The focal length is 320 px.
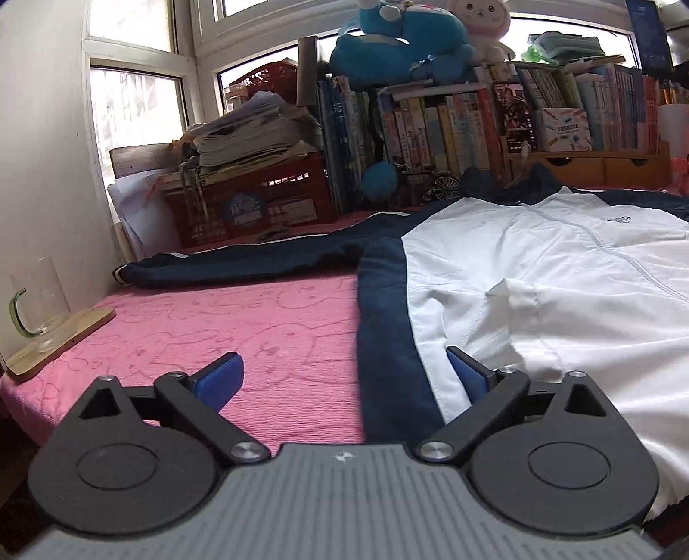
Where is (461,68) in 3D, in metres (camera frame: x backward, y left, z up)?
(-0.536, -0.248, 0.440)

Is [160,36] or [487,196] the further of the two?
[160,36]

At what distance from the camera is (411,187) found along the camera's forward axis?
611 mm

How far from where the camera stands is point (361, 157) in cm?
59.1

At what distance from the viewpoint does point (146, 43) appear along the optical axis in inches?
21.88

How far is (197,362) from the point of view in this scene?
8.11 inches

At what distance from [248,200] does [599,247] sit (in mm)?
611

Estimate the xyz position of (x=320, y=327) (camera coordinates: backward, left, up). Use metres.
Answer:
(-0.226, 0.017, -0.035)

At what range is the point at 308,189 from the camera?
1.994 feet

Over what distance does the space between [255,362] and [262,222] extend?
0.49 meters

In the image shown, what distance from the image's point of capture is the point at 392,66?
1.769ft

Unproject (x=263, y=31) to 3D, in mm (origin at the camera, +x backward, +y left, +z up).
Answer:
(-672, 221, 681)

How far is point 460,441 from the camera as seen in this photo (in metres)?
0.06

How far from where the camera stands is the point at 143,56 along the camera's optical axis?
1.760 ft

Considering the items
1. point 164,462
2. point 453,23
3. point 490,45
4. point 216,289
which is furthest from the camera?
point 490,45

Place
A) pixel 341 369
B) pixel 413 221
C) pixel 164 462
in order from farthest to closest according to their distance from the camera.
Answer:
pixel 413 221 > pixel 341 369 > pixel 164 462

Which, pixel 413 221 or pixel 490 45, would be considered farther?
pixel 490 45

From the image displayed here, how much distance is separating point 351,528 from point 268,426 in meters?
0.11

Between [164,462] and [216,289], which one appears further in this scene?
[216,289]

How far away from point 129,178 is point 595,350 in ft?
2.42

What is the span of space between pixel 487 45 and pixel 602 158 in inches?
14.23

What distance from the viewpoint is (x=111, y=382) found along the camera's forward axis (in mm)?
76

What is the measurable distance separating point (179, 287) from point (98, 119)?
0.45 metres
